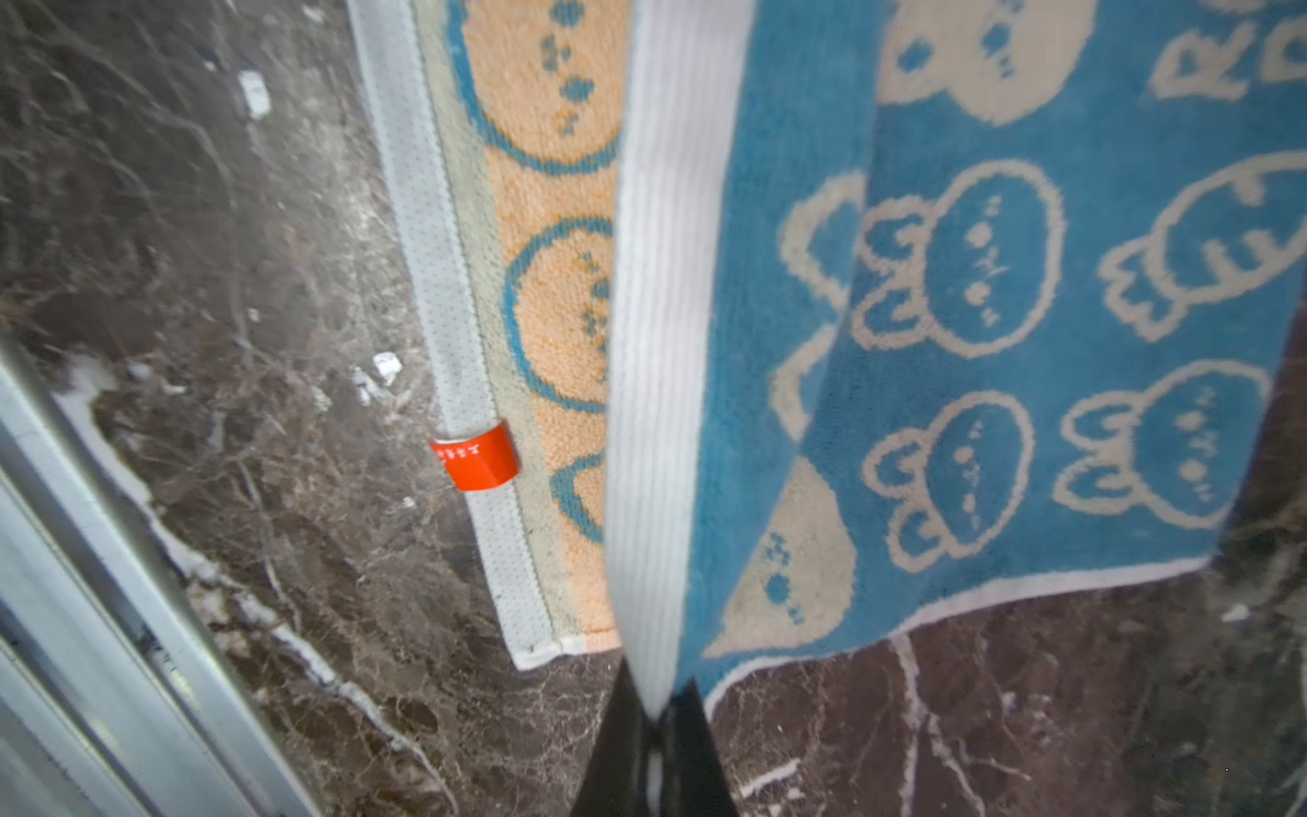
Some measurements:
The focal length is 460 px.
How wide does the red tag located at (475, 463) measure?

2.0cm

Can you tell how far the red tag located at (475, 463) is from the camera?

12.9cm

